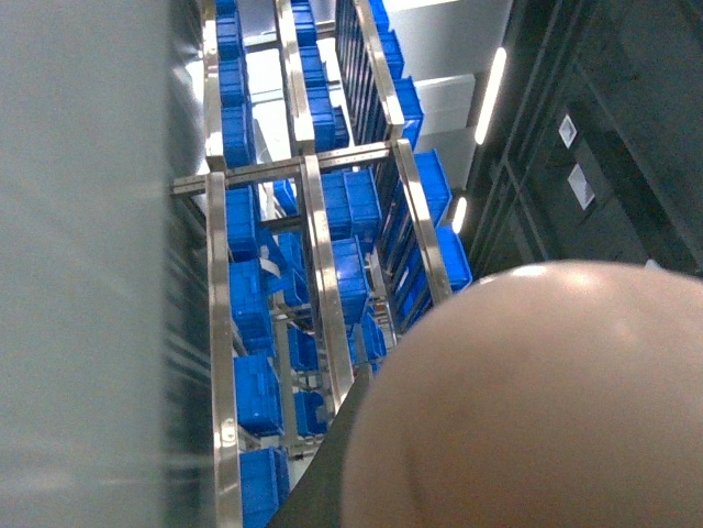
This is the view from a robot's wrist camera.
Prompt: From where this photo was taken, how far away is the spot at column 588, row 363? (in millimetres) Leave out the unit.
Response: 64

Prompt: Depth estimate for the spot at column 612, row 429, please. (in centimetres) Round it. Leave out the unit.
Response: 6

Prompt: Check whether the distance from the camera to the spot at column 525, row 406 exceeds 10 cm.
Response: No

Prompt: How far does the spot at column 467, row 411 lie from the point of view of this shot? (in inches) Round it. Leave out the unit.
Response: 3

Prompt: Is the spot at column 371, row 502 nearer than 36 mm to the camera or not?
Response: No

